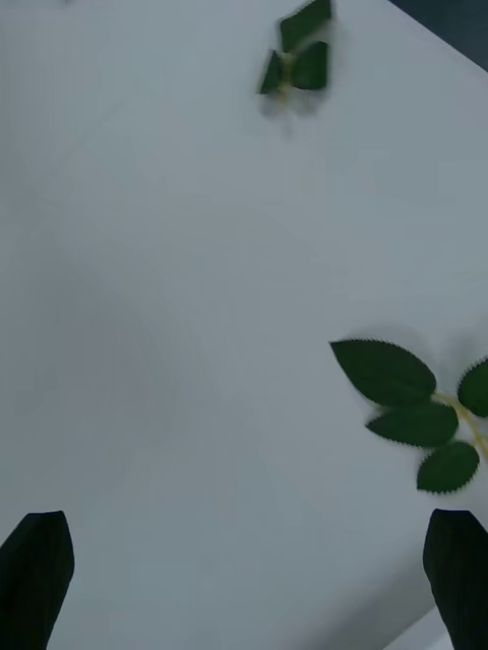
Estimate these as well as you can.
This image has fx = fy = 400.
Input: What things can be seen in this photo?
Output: There are two leafy sprigs on a plain pale surface, two gripper fingertips, and part of something white in the bottom right corner.
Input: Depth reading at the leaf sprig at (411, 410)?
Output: 27 centimetres
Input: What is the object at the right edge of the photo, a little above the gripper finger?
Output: It is a sprig with several toothed leaves on a thin stem.
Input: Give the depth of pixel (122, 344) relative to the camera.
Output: 34 centimetres
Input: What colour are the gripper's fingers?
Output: The gripper's fingers are black.
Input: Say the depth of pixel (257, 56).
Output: 34 centimetres
